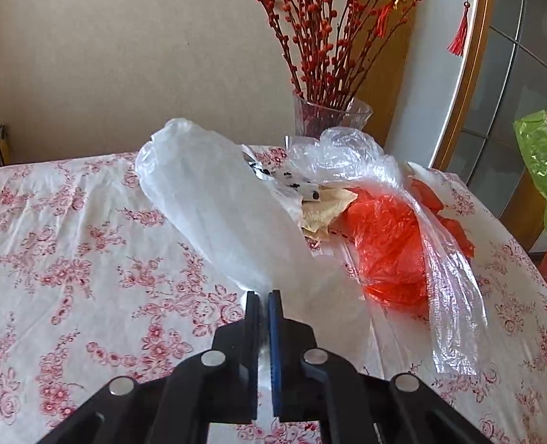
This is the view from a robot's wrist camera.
Question: Q: distance between the white bag at (x=226, y=213) and point (x=175, y=395)? In centimeters, please.
Answer: Somewhere around 8.2cm.

Question: Is the white bag at (x=226, y=213) further away from the camera than point (x=479, y=178)? True or false?
Answer: false

Question: Please tell me the depth of the table at (x=23, y=275) as seen from the camera. In centimeters, please.
Answer: Looks like 15.9cm.

